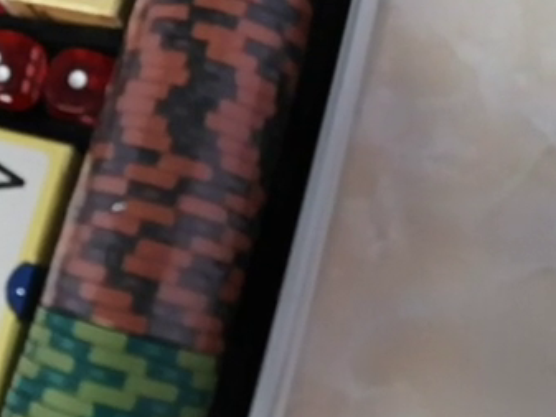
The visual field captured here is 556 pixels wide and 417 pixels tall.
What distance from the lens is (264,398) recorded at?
0.158m

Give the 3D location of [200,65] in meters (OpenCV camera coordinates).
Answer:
(-0.015, -0.028, 0.160)

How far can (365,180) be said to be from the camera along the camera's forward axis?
198mm

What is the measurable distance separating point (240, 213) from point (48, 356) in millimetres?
45

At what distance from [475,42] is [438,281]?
60 mm

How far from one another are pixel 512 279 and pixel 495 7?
0.068 metres

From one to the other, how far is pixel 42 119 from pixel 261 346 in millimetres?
79

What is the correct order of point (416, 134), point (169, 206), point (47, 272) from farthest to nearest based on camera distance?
point (416, 134) → point (47, 272) → point (169, 206)

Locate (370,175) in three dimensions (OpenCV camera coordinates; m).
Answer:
(0.022, -0.008, 0.198)

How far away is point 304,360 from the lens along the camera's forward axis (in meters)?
0.191

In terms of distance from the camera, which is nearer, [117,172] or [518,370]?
[117,172]

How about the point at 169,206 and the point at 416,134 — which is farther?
the point at 416,134

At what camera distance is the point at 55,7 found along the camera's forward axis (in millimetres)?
187

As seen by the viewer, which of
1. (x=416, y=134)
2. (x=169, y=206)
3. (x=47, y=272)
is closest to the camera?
(x=169, y=206)

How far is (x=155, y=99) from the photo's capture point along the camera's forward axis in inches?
6.28

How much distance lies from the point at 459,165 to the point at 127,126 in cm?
8.1

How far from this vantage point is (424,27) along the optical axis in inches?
8.06

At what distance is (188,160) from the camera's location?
0.157 meters

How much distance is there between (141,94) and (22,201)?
0.040 meters

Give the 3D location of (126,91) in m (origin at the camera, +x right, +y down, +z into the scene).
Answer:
(-0.030, -0.023, 0.163)

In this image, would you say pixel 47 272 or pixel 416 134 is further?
pixel 416 134

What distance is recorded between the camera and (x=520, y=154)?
19.6cm

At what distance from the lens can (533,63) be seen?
20.0cm
